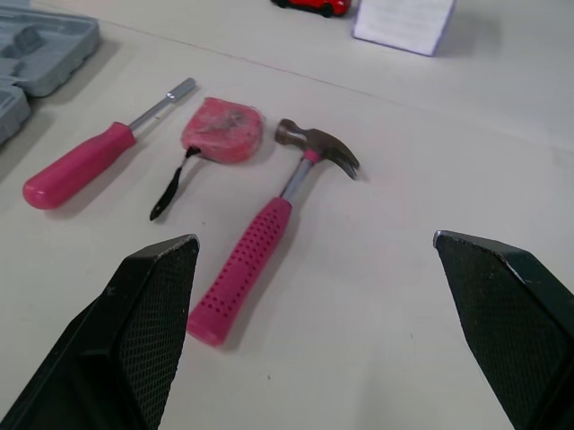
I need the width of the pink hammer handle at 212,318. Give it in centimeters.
2.0 centimeters
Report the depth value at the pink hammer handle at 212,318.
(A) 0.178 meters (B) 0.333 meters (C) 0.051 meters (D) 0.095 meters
A
